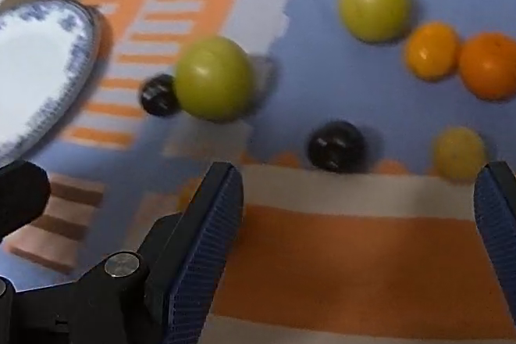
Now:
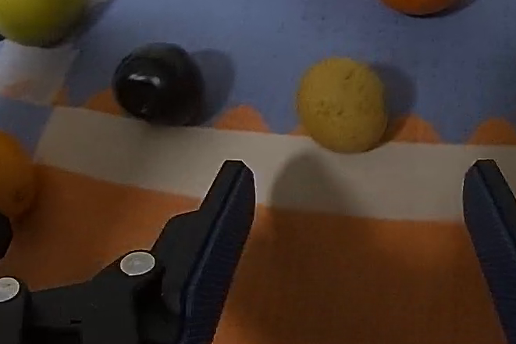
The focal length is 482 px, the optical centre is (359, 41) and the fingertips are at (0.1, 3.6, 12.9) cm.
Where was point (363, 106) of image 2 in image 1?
[476, 157]
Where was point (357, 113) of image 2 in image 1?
[473, 161]
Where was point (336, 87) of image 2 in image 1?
[462, 146]
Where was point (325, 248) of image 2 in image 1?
[452, 238]
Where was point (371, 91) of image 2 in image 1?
[479, 148]
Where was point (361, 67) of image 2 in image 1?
[474, 134]
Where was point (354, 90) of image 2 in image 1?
[471, 147]
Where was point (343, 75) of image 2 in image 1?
[464, 139]
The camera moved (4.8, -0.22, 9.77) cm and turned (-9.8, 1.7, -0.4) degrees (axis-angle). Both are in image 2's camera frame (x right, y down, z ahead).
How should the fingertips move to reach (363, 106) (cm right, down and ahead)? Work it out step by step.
Match in image 1: (476, 157)
Lens distortion: small
Corrected for the turn = (476, 157) rotated by (9.8, -1.7, 0.4) degrees = (458, 73)
Parallax in x = 458 - 363 = 95 px
Pixels from centre = 458 - 359 = 99 px
Depth = (focal length · move right - pixels from centre · move ahead) / parallax = (482 · 4.8 - 99 · 9.77) / 95 = (2313.6 - 967.23) / 95 = 1346.37 / 95 = 14.2 cm
Right of the camera = (x - centre x) · depth / focal length = (363 - 359) · 14.2 / 482 = 0.1 cm
Down from the camera = (y - centre y) · depth / focal length = (106 - 41) · 14.2 / 482 = 1.9 cm
From the fingertips = (right, down, depth) - fingertips = (0.1, 1.9, 14.2) - (0.1, 3.6, 12.9) = (0.0, -1.7, 1.3) cm
Is that point where the fingertips would close? no
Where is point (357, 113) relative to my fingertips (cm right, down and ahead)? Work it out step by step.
Match in image 1: (473, 161)
Lens distortion: small
Corrected for the turn = (473, 161) rotated by (9.8, -1.7, 0.4) degrees = (455, 76)
Parallax in x = 455 - 357 = 98 px
Pixels from centre = 455 - 359 = 96 px
Depth = (focal length · move right - pixels from centre · move ahead) / parallax = (482 · 4.8 - 96 · 9.77) / 98 = (2313.6 - 937.92) / 98 = 1375.68 / 98 = 14.0 cm
Right of the camera = (x - centre x) · depth / focal length = (357 - 359) · 14.0 / 482 = -0.1 cm
Down from the camera = (y - centre y) · depth / focal length = (113 - 41) · 14.0 / 482 = 2.1 cm
From the fingertips = (right, down, depth) - fingertips = (-0.1, 2.1, 14.0) - (0.1, 3.6, 12.9) = (-0.2, -1.5, 1.1) cm
Is that point where the fingertips would close? maybe
